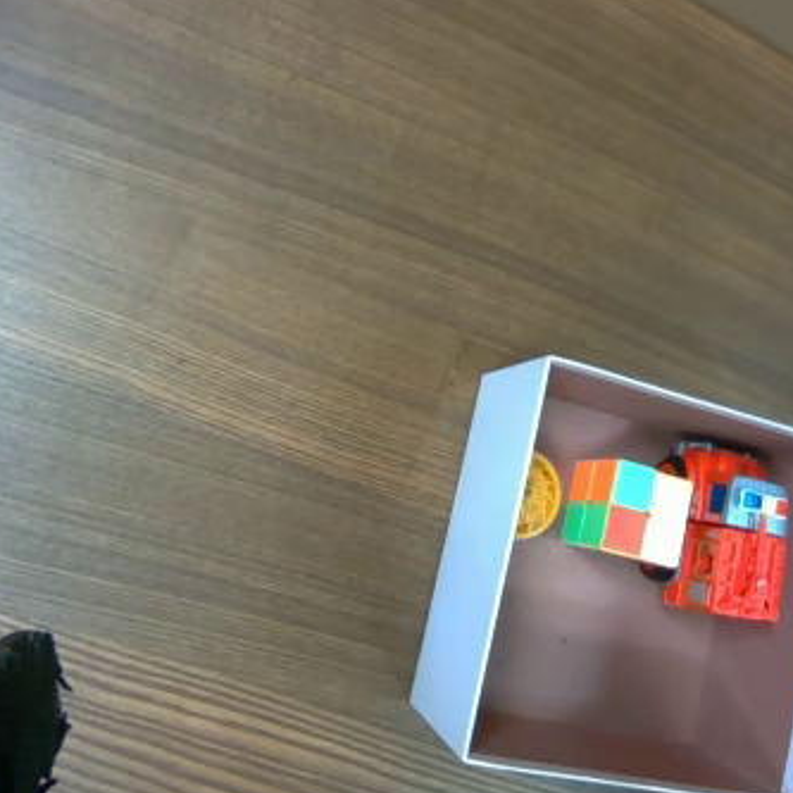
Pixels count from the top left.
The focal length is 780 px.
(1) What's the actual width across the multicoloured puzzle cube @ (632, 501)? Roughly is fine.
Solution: 7 cm
